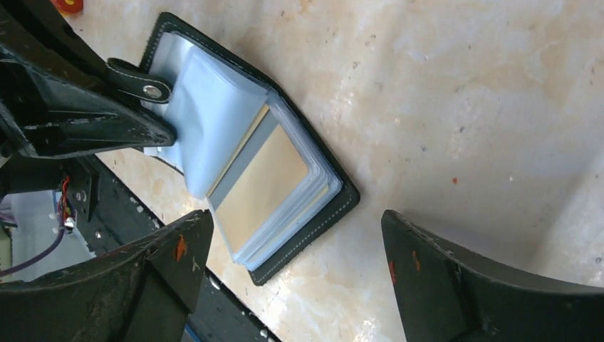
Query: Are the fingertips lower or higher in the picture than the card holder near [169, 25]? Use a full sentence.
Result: The fingertips are lower in the picture.
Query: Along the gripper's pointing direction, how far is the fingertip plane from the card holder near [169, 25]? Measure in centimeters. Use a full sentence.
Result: The forward offset of the card holder near [169, 25] from the gripper's fingertips along the tool axis is 8.3 cm.
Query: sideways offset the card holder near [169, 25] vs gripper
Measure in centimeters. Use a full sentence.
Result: The arm's lateral step to align the jaws with the card holder near [169, 25] is 6.6 cm left.
